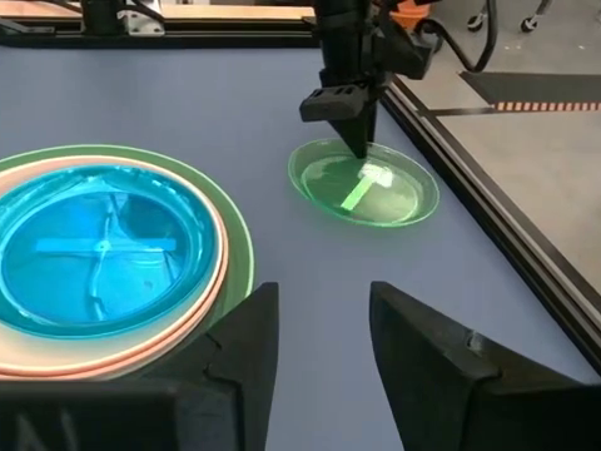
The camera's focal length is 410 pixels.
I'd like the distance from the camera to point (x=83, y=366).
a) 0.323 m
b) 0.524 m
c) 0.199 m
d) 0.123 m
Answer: c
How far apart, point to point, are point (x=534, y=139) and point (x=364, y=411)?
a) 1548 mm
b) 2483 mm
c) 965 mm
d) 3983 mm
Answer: b
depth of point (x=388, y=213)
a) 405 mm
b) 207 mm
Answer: a
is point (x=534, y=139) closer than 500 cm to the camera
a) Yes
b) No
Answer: a
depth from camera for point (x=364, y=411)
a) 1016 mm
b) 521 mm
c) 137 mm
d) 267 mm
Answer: d
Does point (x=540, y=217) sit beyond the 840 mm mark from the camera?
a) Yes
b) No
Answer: a
